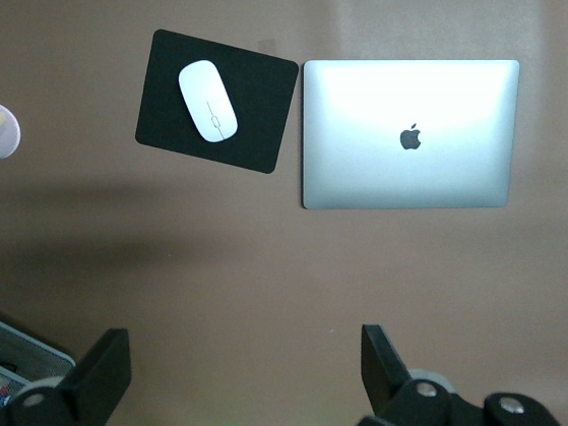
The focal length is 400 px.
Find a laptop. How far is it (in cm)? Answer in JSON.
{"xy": [403, 133], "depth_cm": 56.2}
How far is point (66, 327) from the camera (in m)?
0.617
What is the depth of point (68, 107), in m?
0.558
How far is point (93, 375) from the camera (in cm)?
12.0
